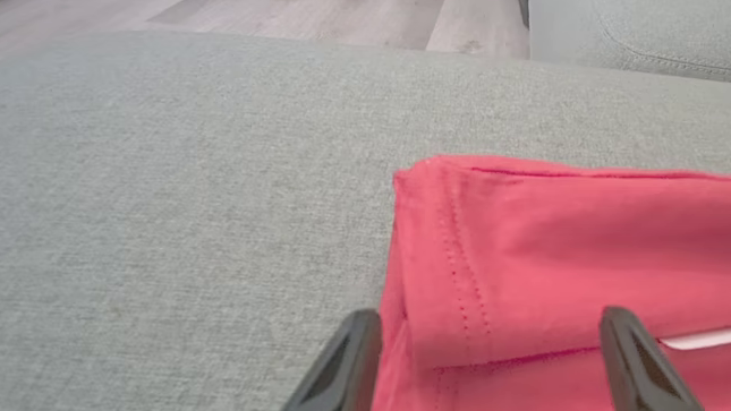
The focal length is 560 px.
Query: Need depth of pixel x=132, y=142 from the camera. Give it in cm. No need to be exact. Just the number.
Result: 26
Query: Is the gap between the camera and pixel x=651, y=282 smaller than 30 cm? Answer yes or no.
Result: yes
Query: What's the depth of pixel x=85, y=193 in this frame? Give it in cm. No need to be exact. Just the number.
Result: 23
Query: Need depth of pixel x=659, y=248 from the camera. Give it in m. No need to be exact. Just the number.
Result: 0.15
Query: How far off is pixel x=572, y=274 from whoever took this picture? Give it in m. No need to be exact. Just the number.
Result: 0.14
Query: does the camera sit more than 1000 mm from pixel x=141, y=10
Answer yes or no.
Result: yes
